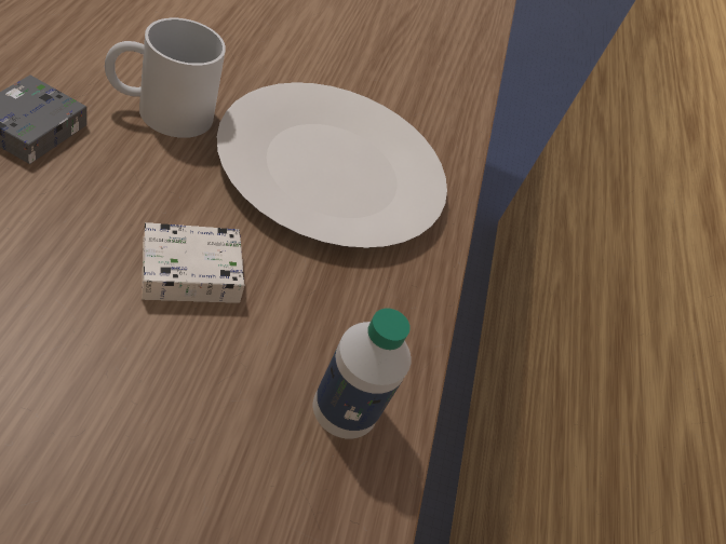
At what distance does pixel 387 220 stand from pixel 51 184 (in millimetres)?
339

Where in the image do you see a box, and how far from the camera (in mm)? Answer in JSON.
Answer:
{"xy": [191, 263], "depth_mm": 658}

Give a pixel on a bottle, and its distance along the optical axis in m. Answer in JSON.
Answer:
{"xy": [363, 375], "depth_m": 0.553}

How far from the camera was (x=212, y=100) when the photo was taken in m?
0.788

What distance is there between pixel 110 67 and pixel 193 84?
0.292 ft

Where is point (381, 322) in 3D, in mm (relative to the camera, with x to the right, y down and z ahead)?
(14, 38, 544)

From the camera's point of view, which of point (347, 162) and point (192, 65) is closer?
point (192, 65)

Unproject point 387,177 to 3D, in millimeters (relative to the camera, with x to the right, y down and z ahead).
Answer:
(29, -112, 852)

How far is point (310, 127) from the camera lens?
86.9 cm

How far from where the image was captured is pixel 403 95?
979 millimetres

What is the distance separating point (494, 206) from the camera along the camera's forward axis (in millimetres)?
2242

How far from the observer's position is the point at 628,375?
3.237 ft

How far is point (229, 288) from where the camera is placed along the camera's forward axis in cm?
66.0

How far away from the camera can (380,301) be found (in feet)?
2.400

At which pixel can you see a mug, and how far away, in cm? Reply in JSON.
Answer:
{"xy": [171, 82], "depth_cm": 74.4}

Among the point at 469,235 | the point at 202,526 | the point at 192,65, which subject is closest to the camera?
the point at 202,526

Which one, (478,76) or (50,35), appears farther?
(478,76)

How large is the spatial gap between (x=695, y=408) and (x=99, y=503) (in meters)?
0.628

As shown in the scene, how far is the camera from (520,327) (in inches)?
61.69

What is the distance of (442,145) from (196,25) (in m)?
0.336
